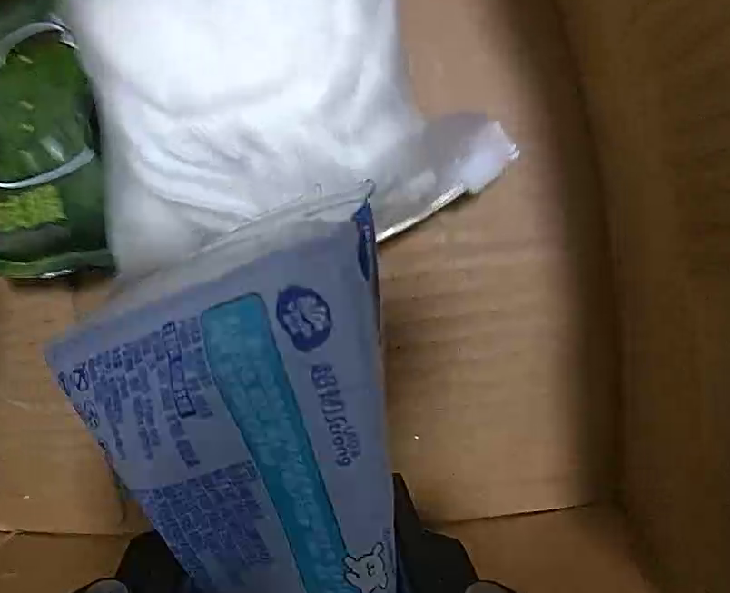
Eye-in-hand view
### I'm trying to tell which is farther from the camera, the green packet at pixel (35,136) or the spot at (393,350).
spot at (393,350)

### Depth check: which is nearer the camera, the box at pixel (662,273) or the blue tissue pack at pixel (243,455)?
blue tissue pack

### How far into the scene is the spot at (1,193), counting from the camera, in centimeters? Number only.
15.2

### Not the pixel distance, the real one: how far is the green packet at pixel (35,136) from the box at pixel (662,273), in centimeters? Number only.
19.8

